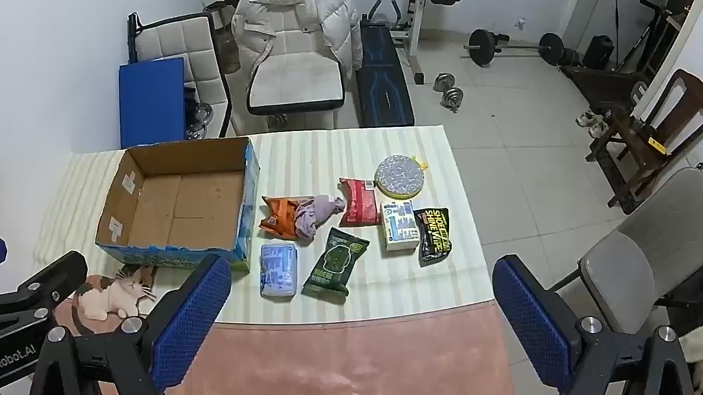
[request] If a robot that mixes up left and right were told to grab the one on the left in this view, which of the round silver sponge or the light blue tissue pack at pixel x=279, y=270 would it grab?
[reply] The round silver sponge
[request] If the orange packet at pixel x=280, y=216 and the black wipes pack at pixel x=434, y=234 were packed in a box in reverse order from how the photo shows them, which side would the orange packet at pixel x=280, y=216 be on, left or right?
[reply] Right
